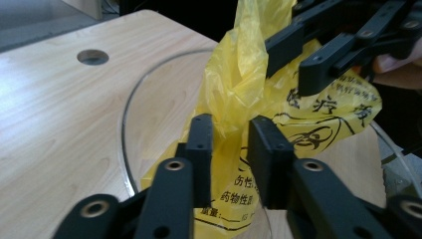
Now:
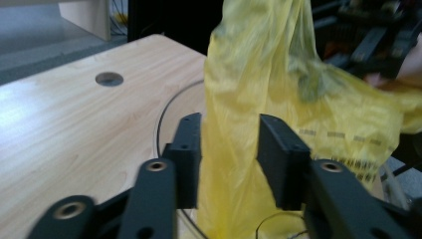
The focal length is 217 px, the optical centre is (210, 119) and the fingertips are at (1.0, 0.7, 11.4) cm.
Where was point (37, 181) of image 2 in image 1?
[7, 169]
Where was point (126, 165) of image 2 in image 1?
[109, 151]
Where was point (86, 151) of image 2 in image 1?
[64, 136]
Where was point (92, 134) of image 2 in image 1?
[71, 117]
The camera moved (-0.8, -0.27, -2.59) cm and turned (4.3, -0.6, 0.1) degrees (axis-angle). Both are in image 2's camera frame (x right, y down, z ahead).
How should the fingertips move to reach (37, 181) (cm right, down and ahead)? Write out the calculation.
In image 1: (7, 169)
Lens distortion: small
Without the rotation = (7, 169) rotated by (-4.3, 0.6, -0.1) degrees = (7, 186)
Disparity in x = 7 - 37 = -30 px
Pixels from centre = 7 - 210 = -203 px
Depth = (focal length * move right - pixels from centre * move ahead) / disparity = (217 * (-0.8) - (-203) * (-2.59)) / (-30) = (-173.6 - 525.77) / (-30) = -699.37 / (-30) = 23.3 cm
Right of the camera: about -18.9 cm
Down from the camera: about 6.7 cm
Offset = (right, down, depth) - fingertips = (-18.9, 6.7, 23.3) - (1.0, 0.7, 11.4) = (-19.9, 6.0, 11.9) cm
If I closed now, would that point be between the fingertips? no
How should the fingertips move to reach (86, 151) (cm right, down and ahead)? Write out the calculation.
In image 1: (64, 136)
Lens distortion: small
Without the rotation = (64, 136) rotated by (-4.3, 0.6, -0.1) degrees = (66, 153)
Disparity in x = 66 - 86 = -20 px
Pixels from centre = 66 - 210 = -144 px
Depth = (focal length * move right - pixels from centre * move ahead) / disparity = (217 * (-0.8) - (-144) * (-2.59)) / (-20) = (-173.6 - 372.96) / (-20) = -546.56 / (-20) = 27.3 cm
Right of the camera: about -15.8 cm
Down from the camera: about 4.1 cm
Offset = (right, down, depth) - fingertips = (-15.8, 4.1, 27.3) - (1.0, 0.7, 11.4) = (-16.8, 3.4, 15.9) cm
If I closed now, would that point be between the fingertips? no
